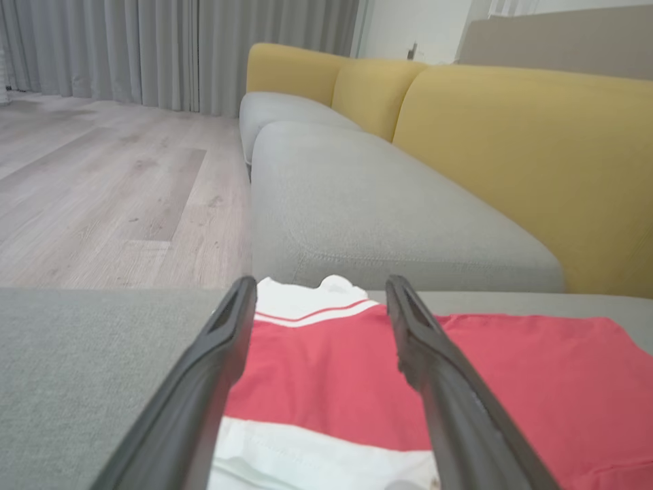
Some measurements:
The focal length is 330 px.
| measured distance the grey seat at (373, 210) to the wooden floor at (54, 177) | 1.46 m |
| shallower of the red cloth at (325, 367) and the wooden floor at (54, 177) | the red cloth |
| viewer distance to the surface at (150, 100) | 3.11 m |
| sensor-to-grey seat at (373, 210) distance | 0.61 m |
